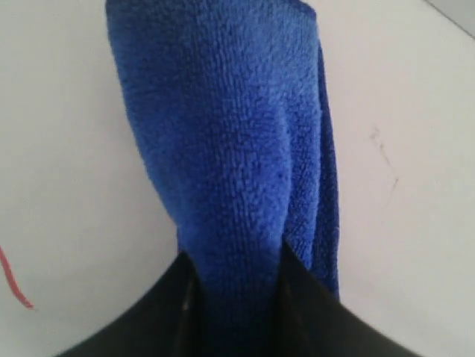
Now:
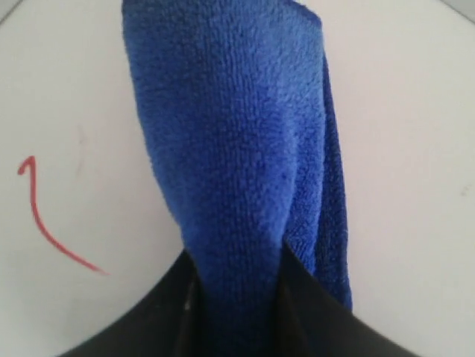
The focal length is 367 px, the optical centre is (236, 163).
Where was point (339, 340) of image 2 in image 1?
on the gripper
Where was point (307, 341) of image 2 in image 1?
on the gripper
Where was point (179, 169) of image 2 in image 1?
moved
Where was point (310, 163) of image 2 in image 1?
moved
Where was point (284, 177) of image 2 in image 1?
moved
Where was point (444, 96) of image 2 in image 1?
out of view
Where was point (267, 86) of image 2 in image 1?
moved
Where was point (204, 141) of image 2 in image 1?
moved
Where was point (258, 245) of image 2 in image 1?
moved
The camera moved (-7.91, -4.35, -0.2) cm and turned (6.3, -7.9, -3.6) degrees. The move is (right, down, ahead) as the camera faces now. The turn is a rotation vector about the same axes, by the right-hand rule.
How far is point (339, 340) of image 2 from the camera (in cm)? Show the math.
Match in image 1: it moves with the camera, so can't triangulate
Estimated depth ≈ 6.1 cm
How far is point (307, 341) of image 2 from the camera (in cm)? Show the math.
Match in image 1: it moves with the camera, so can't triangulate
Estimated depth ≈ 6.1 cm
